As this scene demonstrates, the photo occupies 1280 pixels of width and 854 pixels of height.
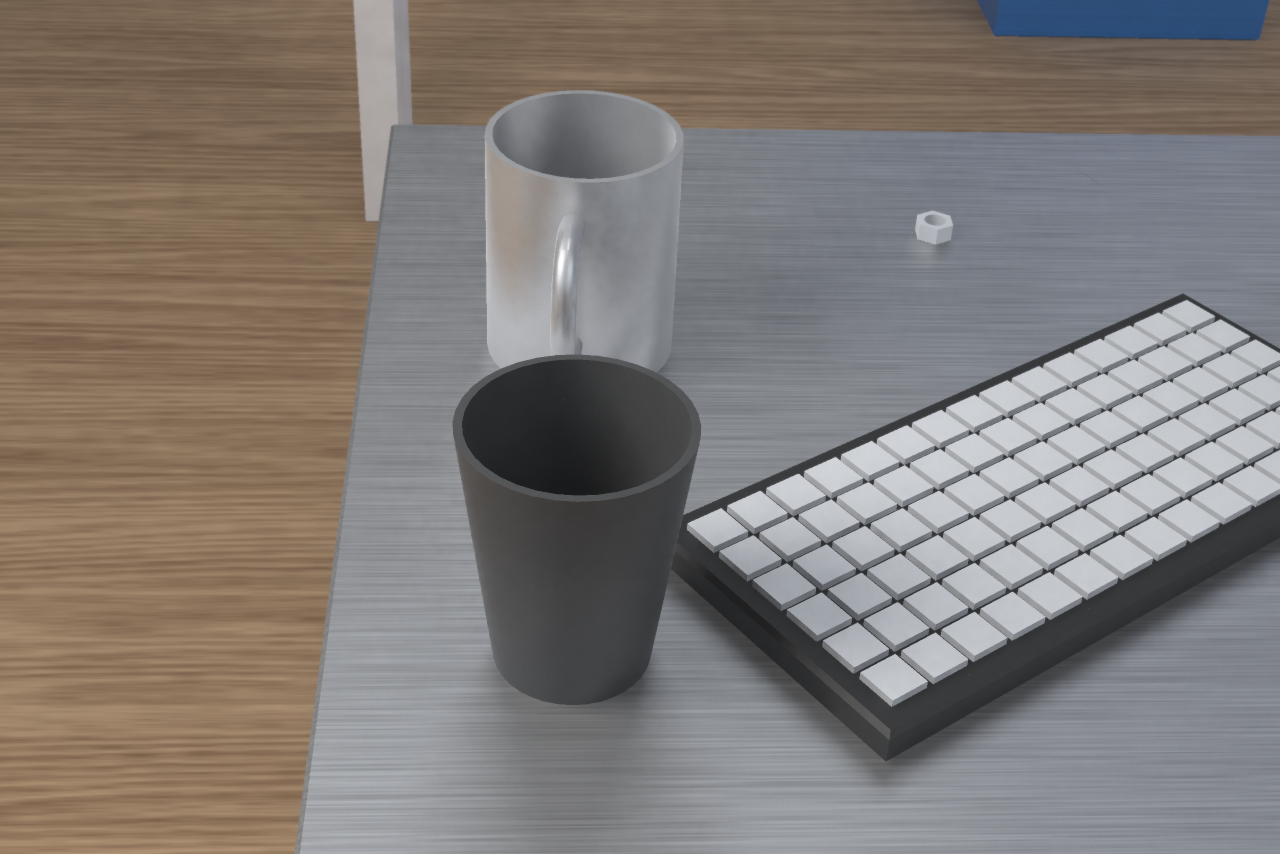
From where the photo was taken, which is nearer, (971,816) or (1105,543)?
(971,816)

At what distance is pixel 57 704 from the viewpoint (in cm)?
149.8

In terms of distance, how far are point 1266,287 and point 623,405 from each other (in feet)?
1.276

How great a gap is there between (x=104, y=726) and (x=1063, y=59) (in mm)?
1696

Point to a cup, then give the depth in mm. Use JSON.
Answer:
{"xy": [573, 551], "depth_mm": 568}

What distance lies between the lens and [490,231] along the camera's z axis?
2.463 ft

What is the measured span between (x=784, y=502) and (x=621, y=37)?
6.529 feet

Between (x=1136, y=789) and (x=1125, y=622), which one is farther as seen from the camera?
(x=1125, y=622)

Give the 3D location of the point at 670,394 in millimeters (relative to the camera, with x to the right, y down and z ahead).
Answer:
(10, -11, 603)

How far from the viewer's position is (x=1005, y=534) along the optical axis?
67.8 centimetres

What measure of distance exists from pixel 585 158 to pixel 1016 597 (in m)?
0.274

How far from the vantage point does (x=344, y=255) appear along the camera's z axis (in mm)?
2083

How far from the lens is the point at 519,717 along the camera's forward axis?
0.615 m

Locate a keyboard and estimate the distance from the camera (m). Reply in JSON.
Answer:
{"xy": [1002, 522], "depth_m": 0.683}

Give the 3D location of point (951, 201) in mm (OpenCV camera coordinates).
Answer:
(156, -113, 915)

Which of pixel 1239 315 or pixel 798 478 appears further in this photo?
pixel 1239 315

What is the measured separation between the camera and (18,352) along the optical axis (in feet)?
6.239

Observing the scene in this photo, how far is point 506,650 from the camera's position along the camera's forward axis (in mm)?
616

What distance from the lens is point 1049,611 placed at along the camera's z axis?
0.643 m
